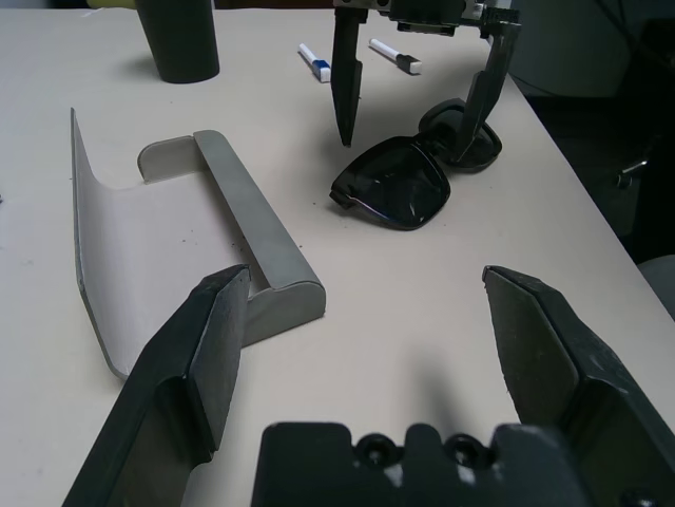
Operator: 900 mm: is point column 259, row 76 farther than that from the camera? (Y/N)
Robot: N
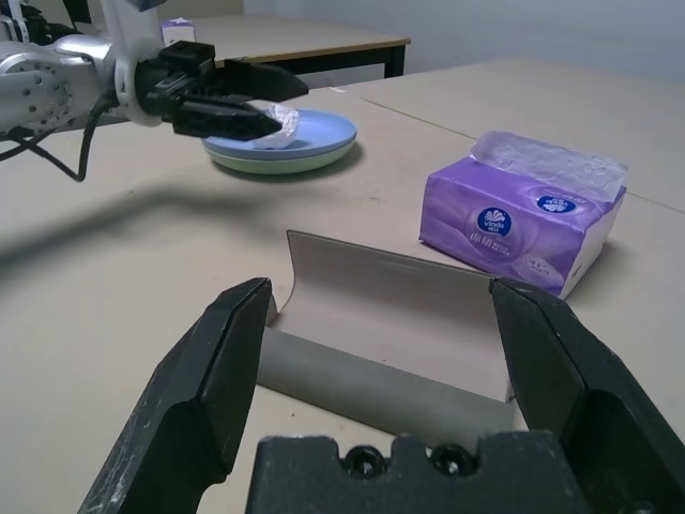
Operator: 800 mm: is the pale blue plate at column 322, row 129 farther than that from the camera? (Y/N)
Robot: N
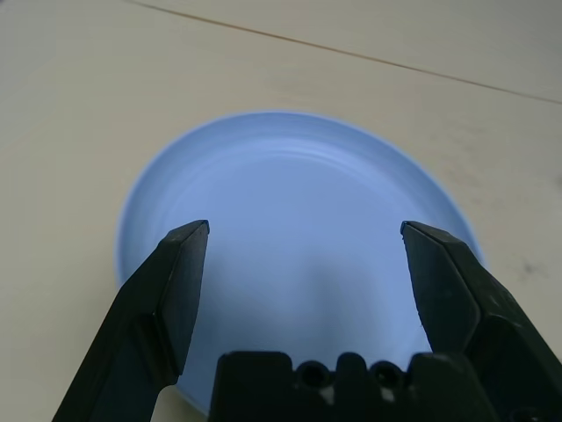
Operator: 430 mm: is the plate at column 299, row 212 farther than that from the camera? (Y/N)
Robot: N
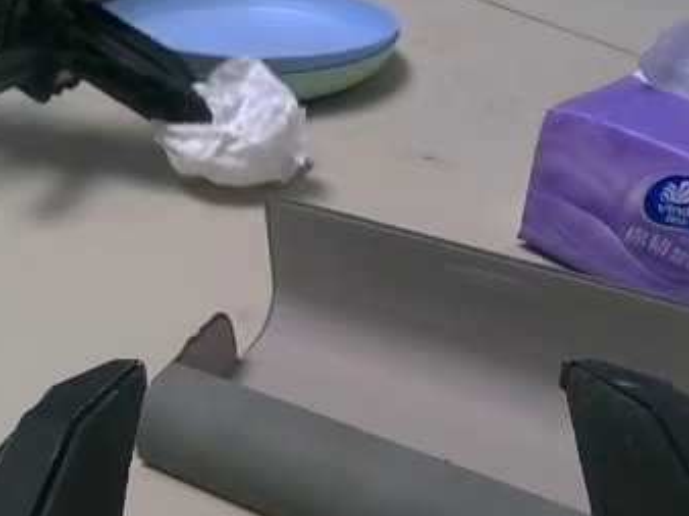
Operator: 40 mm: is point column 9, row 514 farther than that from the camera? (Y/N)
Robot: Y
